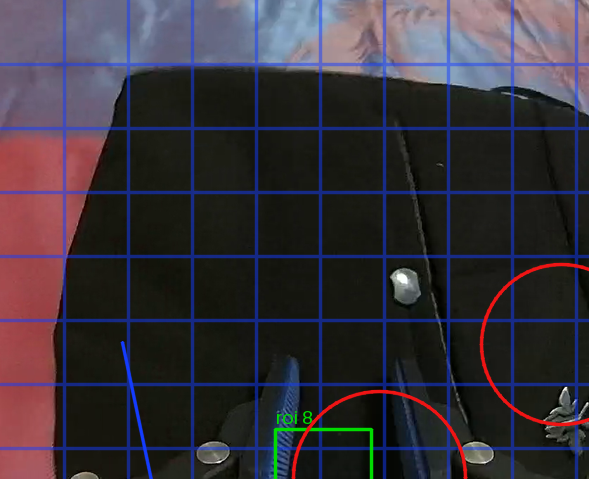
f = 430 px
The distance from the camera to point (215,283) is 144 mm.
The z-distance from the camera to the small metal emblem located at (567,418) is 122 mm.
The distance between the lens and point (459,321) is 139 mm.
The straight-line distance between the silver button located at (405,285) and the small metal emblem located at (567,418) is 78 mm.
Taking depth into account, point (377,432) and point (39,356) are 123 mm apart.
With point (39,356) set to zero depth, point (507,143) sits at 27 mm.
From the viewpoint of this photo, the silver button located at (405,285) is 141 mm away.
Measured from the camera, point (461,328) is 138 mm away.
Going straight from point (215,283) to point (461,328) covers 85 mm.
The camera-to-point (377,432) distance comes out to 120 mm.
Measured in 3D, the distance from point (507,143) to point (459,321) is 81 mm.
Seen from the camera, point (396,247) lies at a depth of 146 mm.
